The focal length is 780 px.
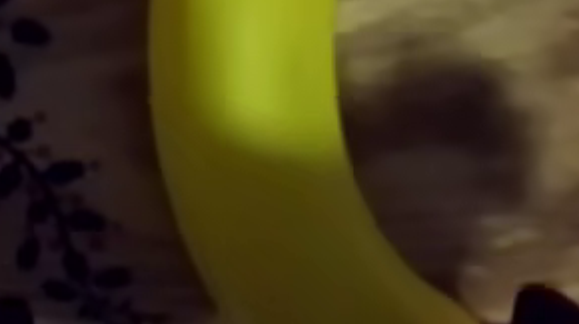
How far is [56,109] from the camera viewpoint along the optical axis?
151 millimetres

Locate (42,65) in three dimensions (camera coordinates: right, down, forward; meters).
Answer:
(-0.049, -0.019, 0.148)

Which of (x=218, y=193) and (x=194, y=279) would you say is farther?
(x=194, y=279)

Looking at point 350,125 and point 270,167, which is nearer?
point 270,167

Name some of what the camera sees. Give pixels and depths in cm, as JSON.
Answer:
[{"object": "banana", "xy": [264, 73], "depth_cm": 13.6}]

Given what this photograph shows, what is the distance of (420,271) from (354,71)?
0.05 meters

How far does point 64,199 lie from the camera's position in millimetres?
158

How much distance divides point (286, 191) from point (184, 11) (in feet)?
0.12

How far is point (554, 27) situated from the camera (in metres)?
0.16

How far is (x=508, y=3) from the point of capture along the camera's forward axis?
157 millimetres

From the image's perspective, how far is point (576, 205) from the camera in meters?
0.18

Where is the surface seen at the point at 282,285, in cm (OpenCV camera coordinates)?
(-0.1, 2.4, 15.0)

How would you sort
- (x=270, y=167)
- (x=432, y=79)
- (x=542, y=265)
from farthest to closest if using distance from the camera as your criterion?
(x=542, y=265), (x=432, y=79), (x=270, y=167)

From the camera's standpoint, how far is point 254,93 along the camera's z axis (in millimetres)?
136

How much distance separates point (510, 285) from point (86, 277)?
10.0 centimetres

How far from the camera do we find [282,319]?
0.503ft

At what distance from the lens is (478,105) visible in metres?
0.17
